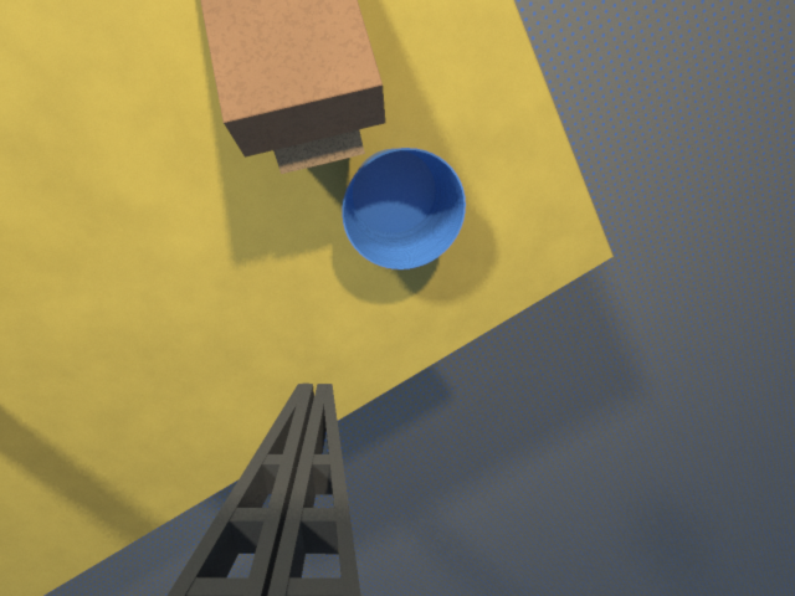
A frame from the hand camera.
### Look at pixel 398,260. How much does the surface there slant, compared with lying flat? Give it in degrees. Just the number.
79

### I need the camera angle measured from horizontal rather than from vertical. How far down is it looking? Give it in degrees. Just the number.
60

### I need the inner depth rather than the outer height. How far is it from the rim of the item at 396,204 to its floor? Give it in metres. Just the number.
0.06

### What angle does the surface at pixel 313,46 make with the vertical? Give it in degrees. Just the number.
45

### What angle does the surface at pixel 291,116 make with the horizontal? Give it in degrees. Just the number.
45

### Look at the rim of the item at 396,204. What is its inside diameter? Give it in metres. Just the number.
0.10

